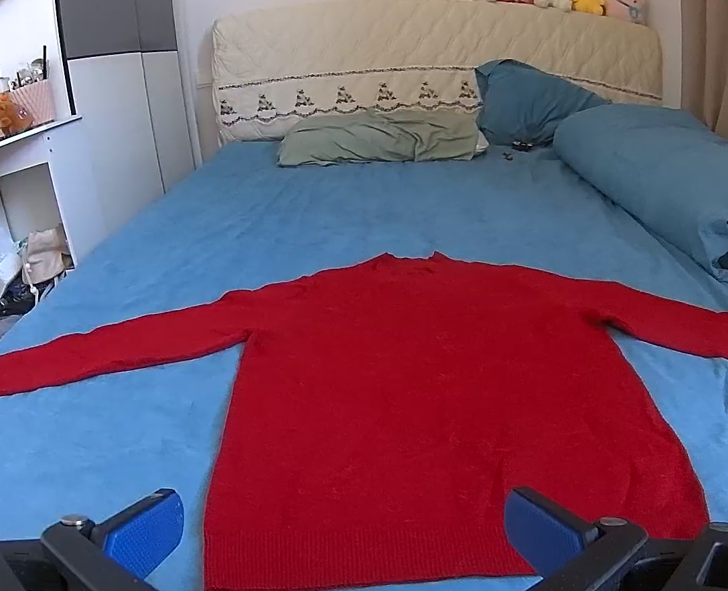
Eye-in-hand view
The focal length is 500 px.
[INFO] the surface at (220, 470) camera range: 40 centimeters
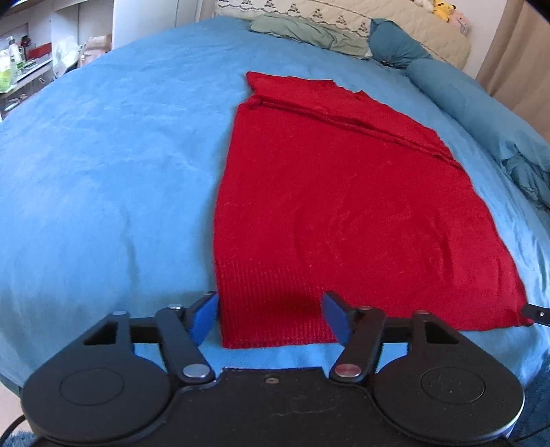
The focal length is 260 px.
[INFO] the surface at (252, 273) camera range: 18 centimeters
